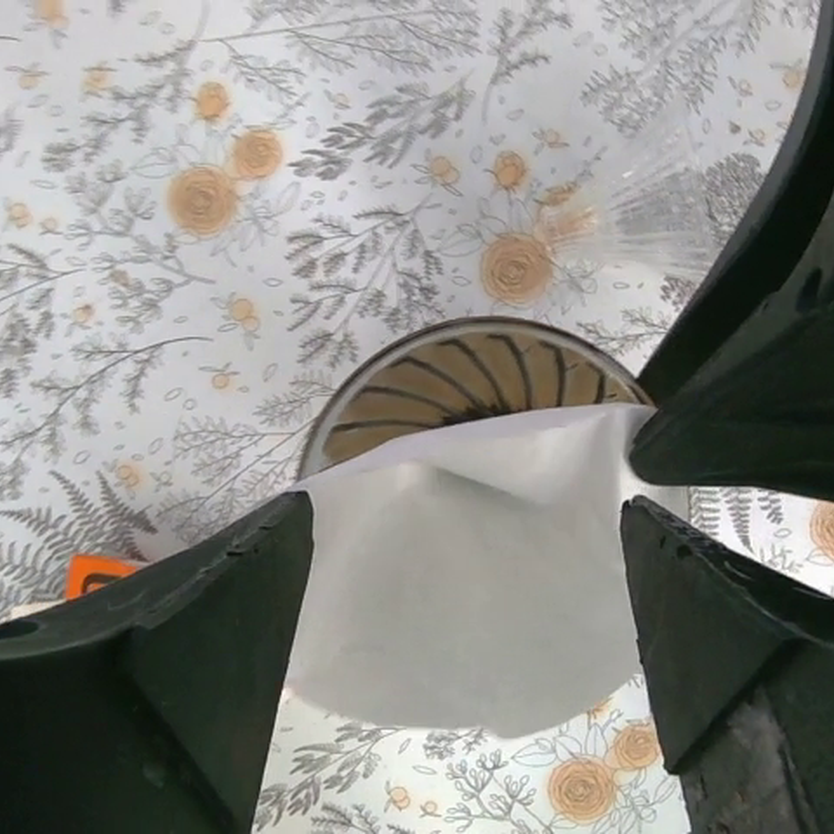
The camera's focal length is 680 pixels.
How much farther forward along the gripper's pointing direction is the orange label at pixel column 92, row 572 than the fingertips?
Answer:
Roughly 0.080 m
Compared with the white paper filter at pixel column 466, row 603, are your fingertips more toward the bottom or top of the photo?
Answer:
Top
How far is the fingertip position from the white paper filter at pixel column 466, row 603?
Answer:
Roughly 0.035 m
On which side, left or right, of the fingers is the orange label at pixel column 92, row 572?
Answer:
Left
